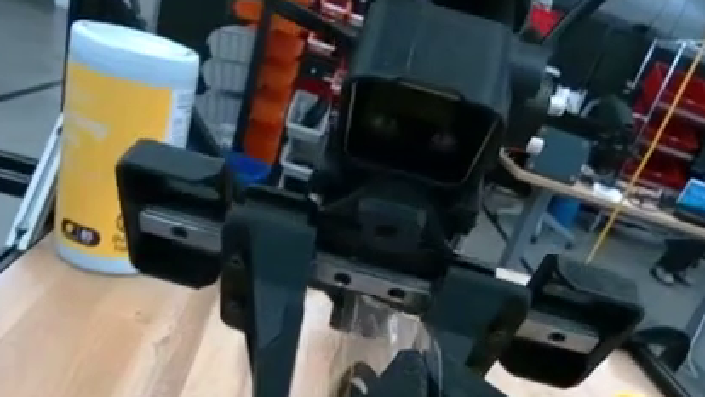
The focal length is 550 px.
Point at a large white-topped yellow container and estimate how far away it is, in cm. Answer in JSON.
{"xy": [133, 70], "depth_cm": 44.8}
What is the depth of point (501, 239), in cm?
358.8
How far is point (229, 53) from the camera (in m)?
2.51
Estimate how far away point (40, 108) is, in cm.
330.8
